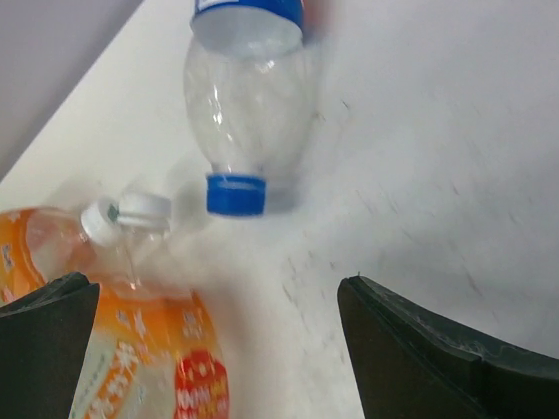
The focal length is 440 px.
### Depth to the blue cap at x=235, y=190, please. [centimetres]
21.2

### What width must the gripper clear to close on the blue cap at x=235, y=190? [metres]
0.020

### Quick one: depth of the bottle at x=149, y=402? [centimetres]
22.1

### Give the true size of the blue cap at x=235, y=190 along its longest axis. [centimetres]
2.9

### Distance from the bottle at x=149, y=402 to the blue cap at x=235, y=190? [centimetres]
11.6

